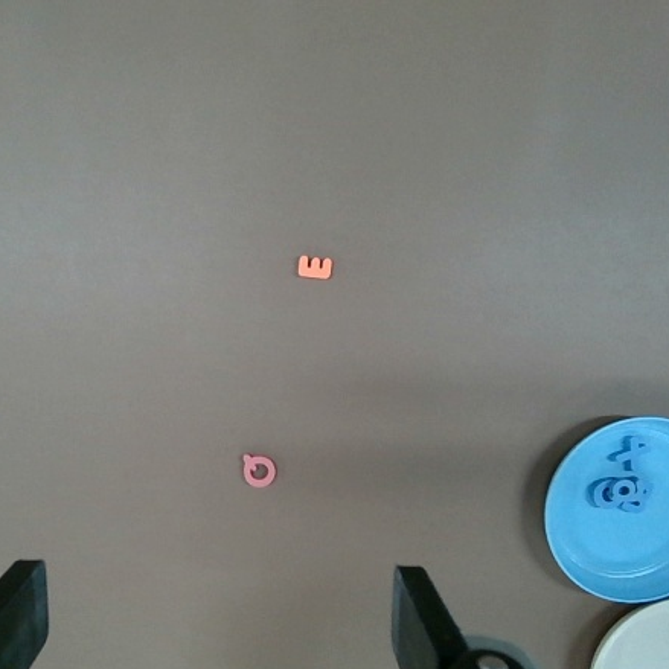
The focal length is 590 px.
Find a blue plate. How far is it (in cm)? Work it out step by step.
Location: (665, 541)
Endpoints: (640, 416), (640, 602)
Size in pixels = 602 - 416 = 186 px
Physical size ≈ 19.9 cm
Distance = focal length * physical size / size in pixels = 590 * 19.9 / 186 = 63.1 cm
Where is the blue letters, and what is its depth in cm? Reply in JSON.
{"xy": [622, 486], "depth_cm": 61.0}
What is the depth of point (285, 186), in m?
0.584
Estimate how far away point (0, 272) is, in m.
0.591
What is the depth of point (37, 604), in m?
0.145
